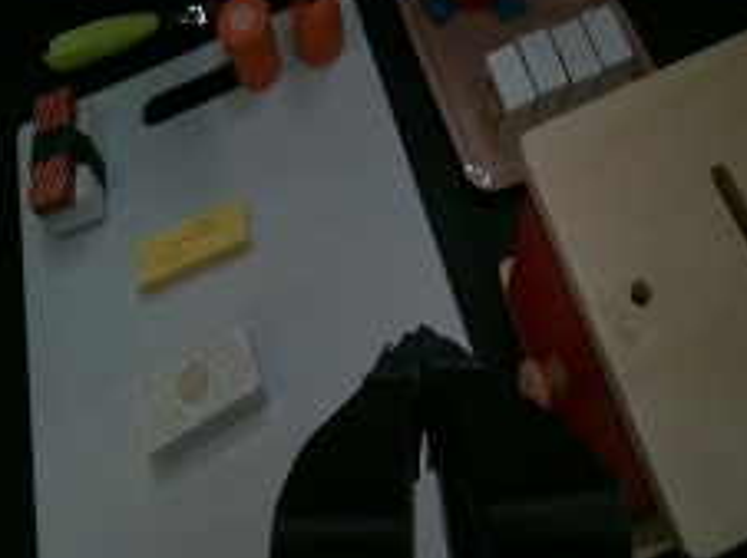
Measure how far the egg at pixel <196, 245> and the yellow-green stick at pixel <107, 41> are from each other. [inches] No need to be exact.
Roughly 7 in in a straight line.
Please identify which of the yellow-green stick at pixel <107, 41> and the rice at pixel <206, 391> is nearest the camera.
The rice is in front.
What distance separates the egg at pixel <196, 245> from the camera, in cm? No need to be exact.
33 cm from the camera.
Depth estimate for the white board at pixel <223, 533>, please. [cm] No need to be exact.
I'd say 29 cm.
